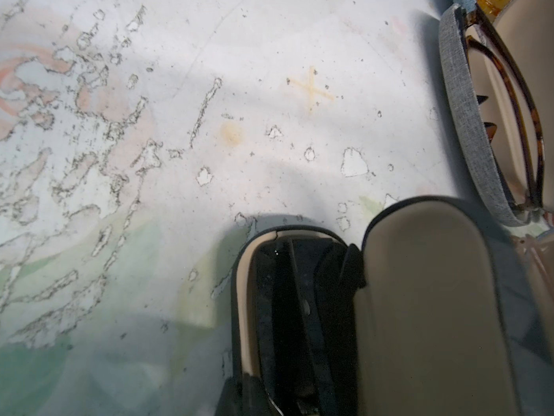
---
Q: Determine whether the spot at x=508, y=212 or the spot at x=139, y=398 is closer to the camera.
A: spot at x=139, y=398
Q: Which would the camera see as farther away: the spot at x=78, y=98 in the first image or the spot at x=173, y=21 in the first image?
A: spot at x=173, y=21 in the first image
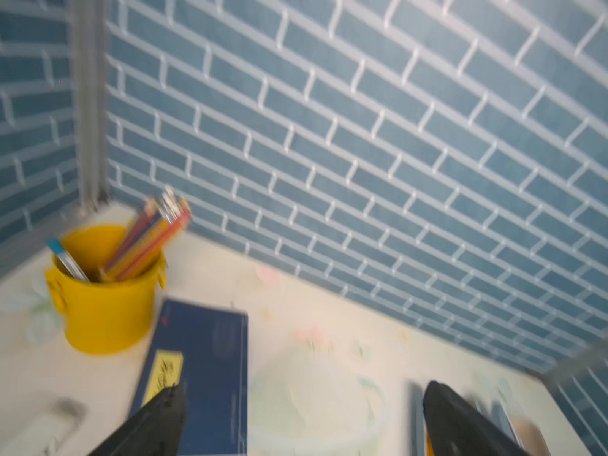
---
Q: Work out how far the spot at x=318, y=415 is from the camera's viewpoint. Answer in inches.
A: 13.9
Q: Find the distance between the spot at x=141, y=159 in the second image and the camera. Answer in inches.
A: 18.8
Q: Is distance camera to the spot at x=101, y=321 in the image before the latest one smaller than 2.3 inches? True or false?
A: False
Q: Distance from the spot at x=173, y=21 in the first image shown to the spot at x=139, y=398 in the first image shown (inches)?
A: 6.2
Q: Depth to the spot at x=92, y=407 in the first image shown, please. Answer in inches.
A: 3.1
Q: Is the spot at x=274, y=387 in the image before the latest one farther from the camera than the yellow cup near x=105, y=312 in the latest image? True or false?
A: False
